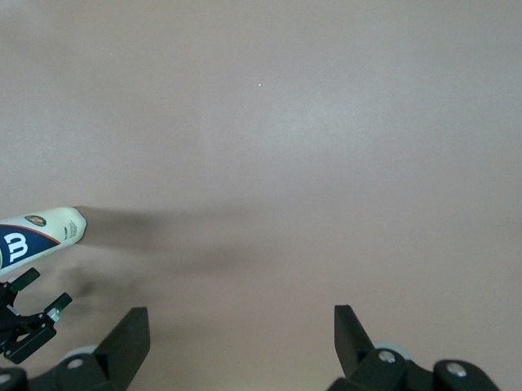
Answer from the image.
**Question:** Quick one: fingertip distance to the can at column 33, row 235?
1: 0.431 m 2: 0.770 m
**Answer:** 1

